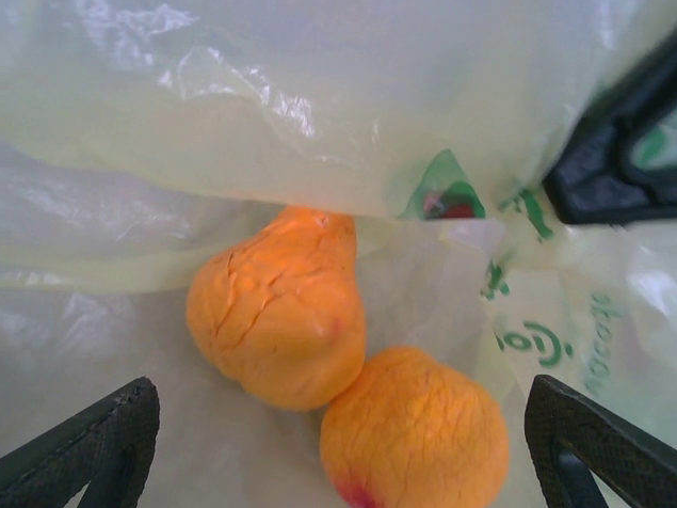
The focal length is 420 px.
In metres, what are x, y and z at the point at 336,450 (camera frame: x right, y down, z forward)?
(-0.001, 0.066, 0.139)

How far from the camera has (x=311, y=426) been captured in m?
0.178

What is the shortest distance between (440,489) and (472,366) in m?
0.106

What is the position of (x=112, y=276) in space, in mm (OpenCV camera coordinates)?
(-95, 10, 174)

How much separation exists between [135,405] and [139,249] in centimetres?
11.2

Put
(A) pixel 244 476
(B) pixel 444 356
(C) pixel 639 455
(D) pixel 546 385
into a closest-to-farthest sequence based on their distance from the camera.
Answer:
(C) pixel 639 455
(D) pixel 546 385
(A) pixel 244 476
(B) pixel 444 356

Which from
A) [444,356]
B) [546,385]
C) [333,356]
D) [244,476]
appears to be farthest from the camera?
[444,356]

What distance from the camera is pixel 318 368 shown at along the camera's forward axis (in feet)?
0.446

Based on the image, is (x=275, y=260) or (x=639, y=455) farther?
(x=275, y=260)

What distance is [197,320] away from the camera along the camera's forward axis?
0.143 m

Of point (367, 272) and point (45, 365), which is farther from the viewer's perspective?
point (367, 272)

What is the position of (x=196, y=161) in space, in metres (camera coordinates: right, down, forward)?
(-0.070, -0.046, 0.207)

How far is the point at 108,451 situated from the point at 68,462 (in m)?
0.011

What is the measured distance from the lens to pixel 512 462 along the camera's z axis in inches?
8.05

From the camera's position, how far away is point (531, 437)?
9.3 cm

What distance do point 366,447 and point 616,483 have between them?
0.080 meters

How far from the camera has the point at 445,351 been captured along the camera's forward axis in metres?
0.217

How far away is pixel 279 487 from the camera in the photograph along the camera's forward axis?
16.4 centimetres

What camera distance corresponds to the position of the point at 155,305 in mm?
175

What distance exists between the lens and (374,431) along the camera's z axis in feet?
0.438

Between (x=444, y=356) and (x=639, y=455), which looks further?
(x=444, y=356)

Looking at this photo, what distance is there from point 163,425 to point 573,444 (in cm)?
14.1
